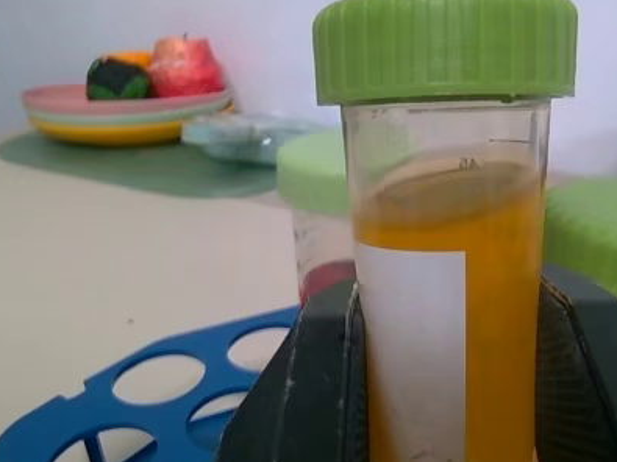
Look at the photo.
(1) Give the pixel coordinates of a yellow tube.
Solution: (450, 398)
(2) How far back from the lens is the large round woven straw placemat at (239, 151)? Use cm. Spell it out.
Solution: no large round woven straw placemat in view
